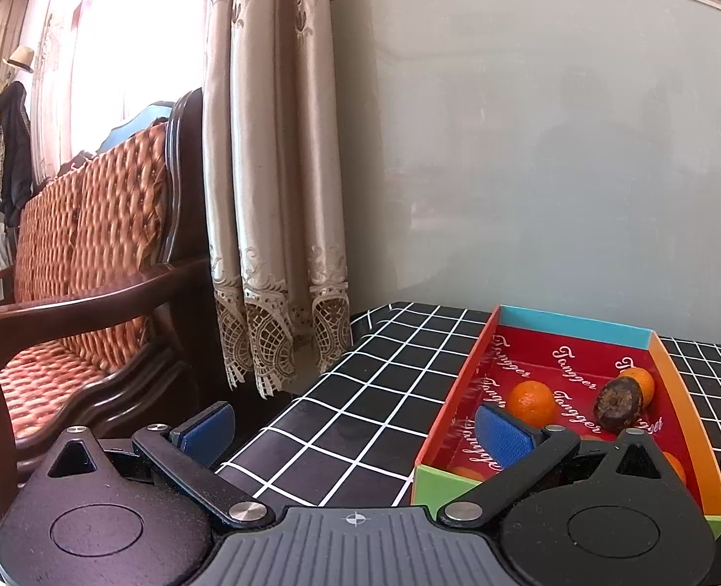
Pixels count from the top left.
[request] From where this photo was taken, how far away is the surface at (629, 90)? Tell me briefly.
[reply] In camera coordinates, the surface at (629, 90) has a depth of 34.8 cm.
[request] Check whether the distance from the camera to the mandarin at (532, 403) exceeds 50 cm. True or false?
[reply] False
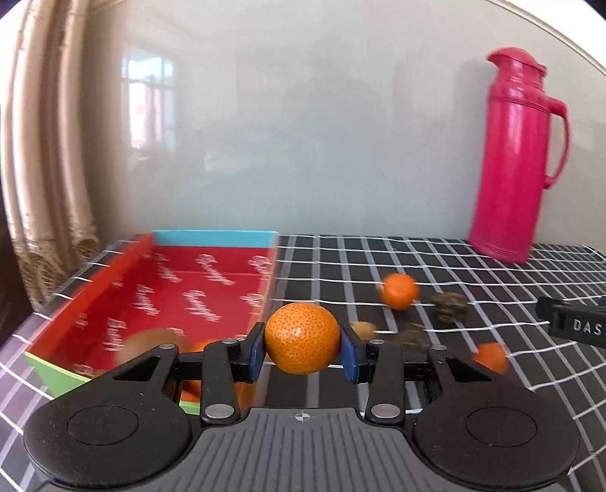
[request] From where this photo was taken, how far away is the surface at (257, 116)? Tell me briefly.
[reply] In camera coordinates, the surface at (257, 116) has a depth of 44.0 cm.
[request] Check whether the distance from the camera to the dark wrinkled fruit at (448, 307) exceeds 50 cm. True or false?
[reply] False
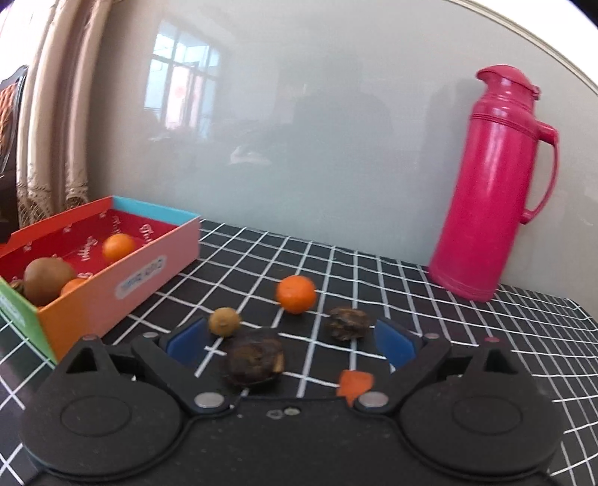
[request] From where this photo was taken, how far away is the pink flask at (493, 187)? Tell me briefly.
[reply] In camera coordinates, the pink flask at (493, 187) has a depth of 32.2 cm.
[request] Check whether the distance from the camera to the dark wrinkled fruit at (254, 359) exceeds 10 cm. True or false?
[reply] True
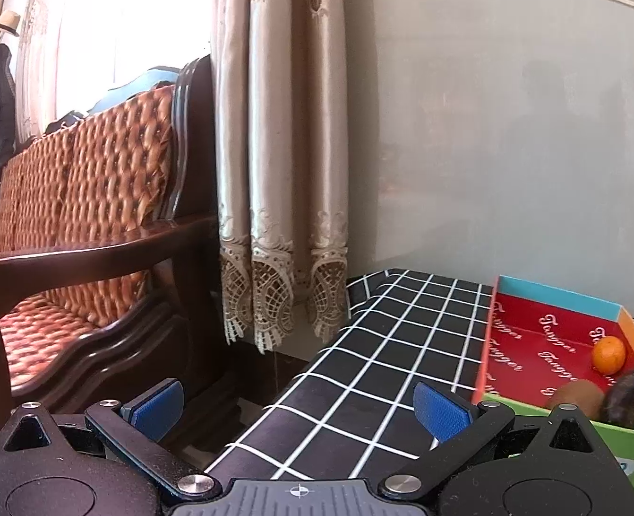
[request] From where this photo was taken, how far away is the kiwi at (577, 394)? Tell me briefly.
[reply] In camera coordinates, the kiwi at (577, 394) has a depth of 17.4 cm.
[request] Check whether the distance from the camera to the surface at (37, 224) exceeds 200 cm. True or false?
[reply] False
